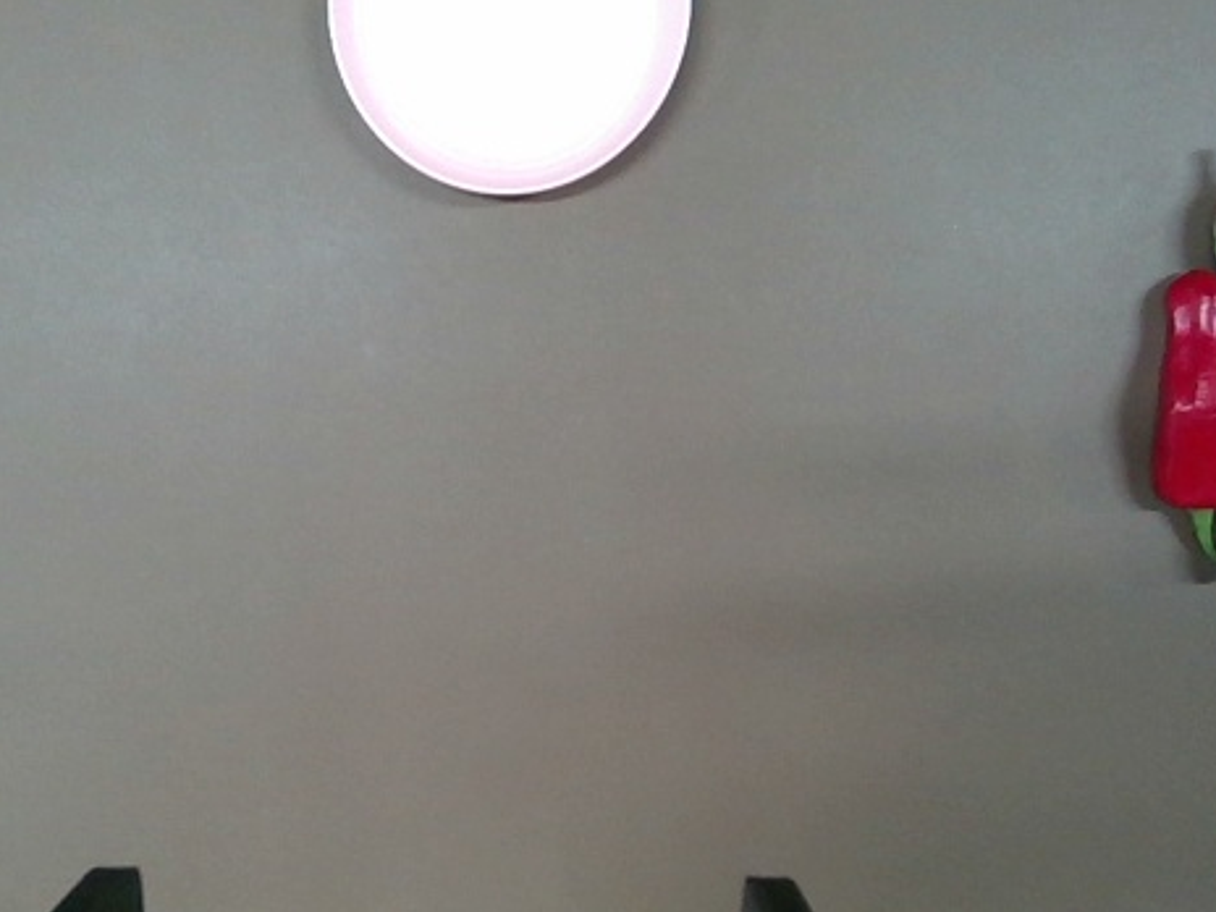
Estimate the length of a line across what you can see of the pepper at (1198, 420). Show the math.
Real span ≈ 13.6 cm
Endpoints: (1198, 271), (1198, 509)
Span in pixels = 509 − 271 = 238 px
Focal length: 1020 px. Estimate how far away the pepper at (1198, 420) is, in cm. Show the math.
Depth = focal length × real span / span in pixels = 1020 × 13.6 / 238 = 58.3 cm
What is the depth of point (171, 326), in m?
0.619
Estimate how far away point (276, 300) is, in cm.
61.3
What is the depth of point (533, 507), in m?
0.633
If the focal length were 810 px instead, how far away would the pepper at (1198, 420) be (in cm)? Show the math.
Depth = focal length × real span / span in pixels = 810 × 13.6 / 238 = 46.3 cm
